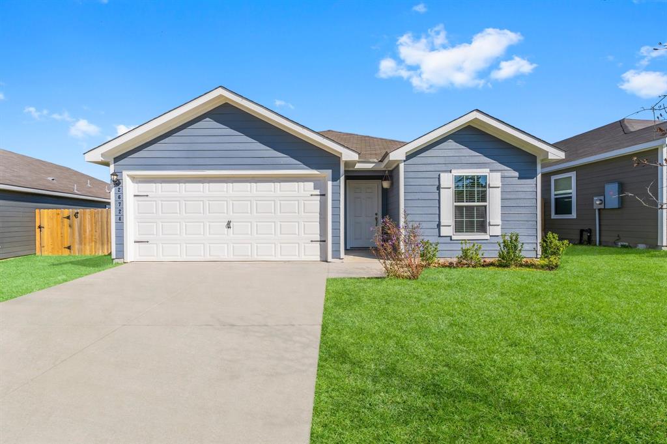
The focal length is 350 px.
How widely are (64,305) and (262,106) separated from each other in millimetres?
5597

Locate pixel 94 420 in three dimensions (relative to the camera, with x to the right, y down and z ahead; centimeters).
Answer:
(-154, 128, 223)

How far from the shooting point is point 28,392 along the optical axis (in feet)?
8.51

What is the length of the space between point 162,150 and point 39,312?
4.98 m

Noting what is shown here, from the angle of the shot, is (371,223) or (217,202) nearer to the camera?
(217,202)

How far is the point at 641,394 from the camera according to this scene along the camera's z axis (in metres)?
2.42

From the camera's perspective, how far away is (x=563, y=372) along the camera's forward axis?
2738 mm

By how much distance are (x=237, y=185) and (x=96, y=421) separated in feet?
22.7

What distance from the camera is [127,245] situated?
8570 millimetres

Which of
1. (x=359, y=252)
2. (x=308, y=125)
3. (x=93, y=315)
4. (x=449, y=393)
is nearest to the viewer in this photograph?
(x=449, y=393)

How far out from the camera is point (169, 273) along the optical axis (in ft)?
23.8

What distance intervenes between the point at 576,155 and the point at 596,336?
1162 cm

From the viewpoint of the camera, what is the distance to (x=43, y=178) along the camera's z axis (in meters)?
13.1

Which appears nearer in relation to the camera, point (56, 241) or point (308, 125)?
point (308, 125)

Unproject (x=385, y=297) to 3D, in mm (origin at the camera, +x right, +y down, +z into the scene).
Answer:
(755, 1097, 5031)

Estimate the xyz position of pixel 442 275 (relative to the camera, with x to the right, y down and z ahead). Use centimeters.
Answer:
(207, 101, 655)

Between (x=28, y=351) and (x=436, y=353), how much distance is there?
3.91 meters

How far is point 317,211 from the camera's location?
873cm

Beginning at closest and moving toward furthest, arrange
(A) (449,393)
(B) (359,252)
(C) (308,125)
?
1. (A) (449,393)
2. (C) (308,125)
3. (B) (359,252)

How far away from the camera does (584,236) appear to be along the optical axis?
480 inches

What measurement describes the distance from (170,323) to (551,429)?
12.7 feet

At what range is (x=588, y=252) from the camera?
32.1 feet
